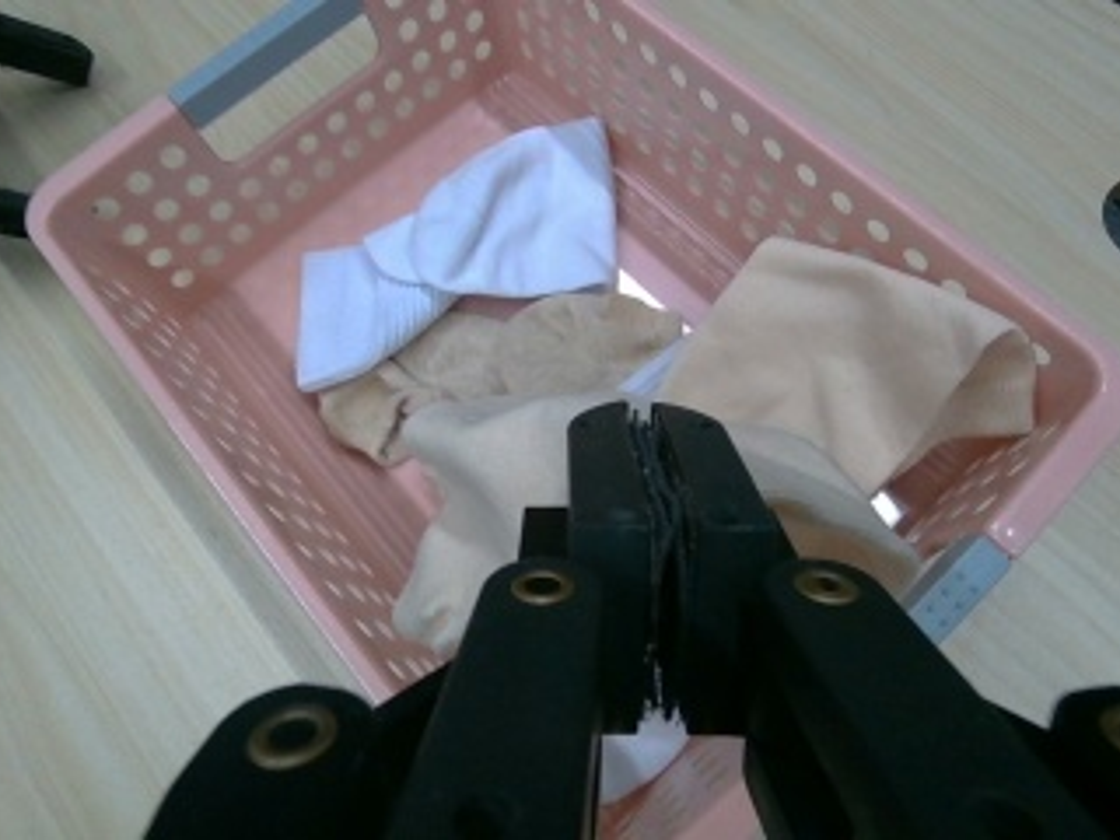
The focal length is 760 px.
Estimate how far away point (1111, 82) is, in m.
0.334
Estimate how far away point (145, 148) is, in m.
0.267
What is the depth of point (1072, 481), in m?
0.199
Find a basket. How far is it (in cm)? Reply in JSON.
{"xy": [173, 229], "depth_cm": 29.6}
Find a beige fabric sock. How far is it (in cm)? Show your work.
Pixel: (838, 355)
Edge pixels: (717, 303), (999, 435)
Apparent span = √((999 − 717)² + (435 − 303)²) = 311 px
Actual span ≈ 9.8 cm
Depth = focal length × actual span / apparent span = 760 × 9.8 / 311 = 23.9 cm
